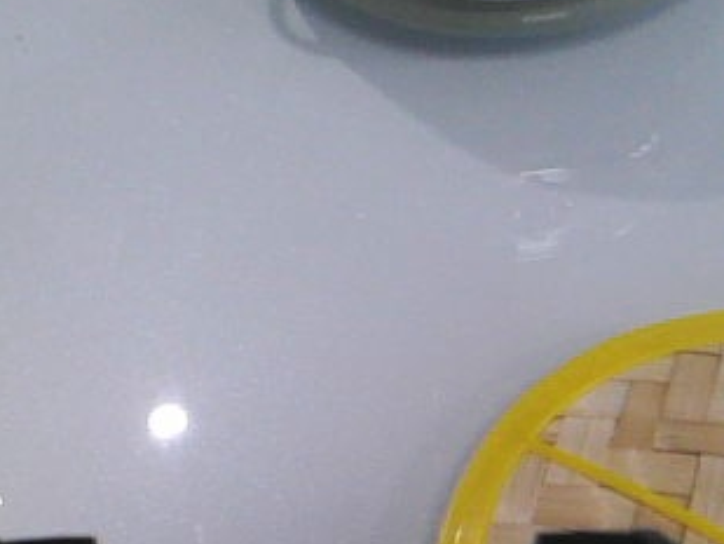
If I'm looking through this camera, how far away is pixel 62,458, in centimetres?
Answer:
41.8
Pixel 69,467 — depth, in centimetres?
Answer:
41.5
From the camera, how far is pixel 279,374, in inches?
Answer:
17.1
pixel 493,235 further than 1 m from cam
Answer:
no
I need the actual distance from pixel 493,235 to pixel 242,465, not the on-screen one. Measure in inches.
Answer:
5.4
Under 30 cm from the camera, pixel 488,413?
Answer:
no
